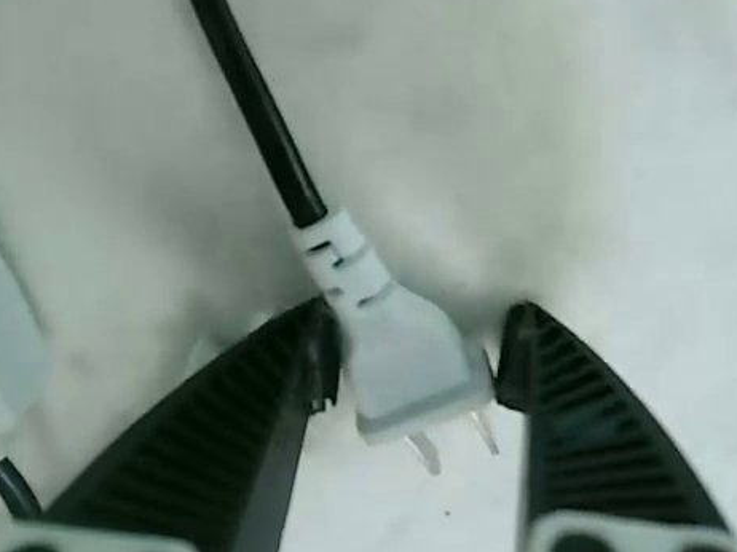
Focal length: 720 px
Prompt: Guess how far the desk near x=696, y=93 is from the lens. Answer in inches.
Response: Somewhere near 3.8in.

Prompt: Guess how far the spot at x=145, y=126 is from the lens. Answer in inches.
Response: Somewhere near 4.1in.

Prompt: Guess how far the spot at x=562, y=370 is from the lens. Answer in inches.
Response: Somewhere near 4.2in.

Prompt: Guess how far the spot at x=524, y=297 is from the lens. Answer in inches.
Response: Somewhere near 4.6in.

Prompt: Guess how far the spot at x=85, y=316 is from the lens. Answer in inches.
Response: Somewhere near 4.9in.

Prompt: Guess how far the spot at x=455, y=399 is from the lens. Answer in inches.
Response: Somewhere near 4.6in.

